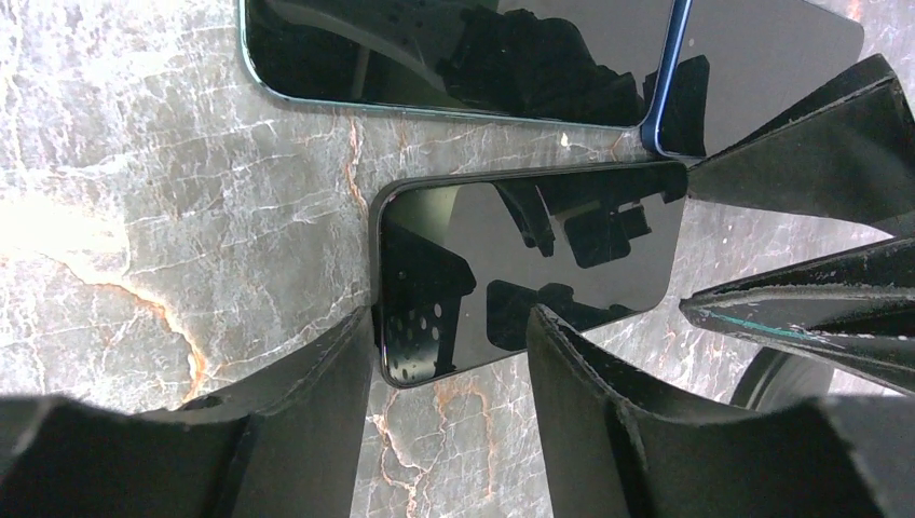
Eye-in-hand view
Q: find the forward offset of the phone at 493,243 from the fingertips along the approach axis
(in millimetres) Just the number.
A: 27
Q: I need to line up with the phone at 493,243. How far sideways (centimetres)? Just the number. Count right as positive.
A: 1.5
